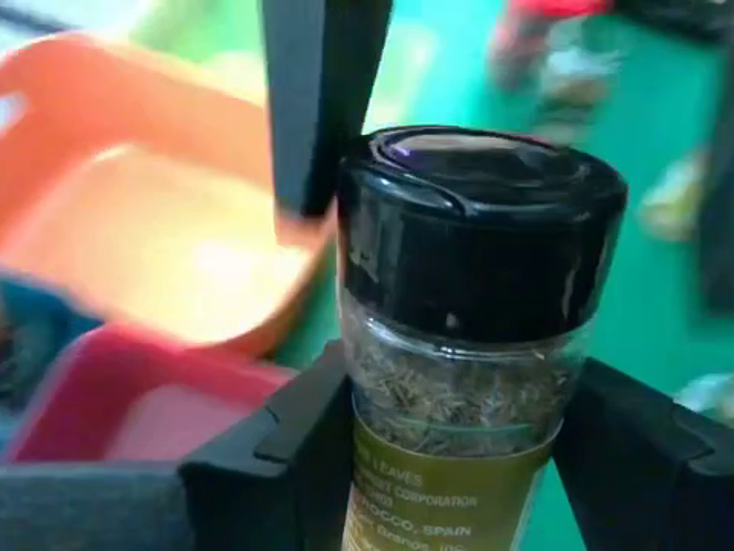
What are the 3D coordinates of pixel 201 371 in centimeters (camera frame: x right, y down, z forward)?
(-8.3, 4.8, 25.4)

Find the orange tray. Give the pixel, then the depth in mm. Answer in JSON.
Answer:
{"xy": [138, 215], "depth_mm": 331}

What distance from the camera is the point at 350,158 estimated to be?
72 millimetres

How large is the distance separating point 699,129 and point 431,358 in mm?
478

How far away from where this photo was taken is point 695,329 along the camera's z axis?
33.0 cm

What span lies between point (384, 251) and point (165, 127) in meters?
0.31

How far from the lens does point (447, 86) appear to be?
41.8 cm

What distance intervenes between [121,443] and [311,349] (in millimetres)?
111

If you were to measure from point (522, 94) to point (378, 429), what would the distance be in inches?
16.22

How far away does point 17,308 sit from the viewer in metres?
0.23

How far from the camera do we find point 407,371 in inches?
2.81

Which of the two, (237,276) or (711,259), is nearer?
(711,259)

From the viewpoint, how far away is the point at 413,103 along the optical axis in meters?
0.40

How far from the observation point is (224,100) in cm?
29.8

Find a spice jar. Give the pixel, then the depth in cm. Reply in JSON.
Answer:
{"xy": [462, 331], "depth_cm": 6.6}

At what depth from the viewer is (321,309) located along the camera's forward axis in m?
0.32

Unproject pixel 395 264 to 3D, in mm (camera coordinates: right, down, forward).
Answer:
(4, -2, 66)

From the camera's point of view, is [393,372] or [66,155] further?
[66,155]

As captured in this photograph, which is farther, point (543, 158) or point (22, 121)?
point (22, 121)
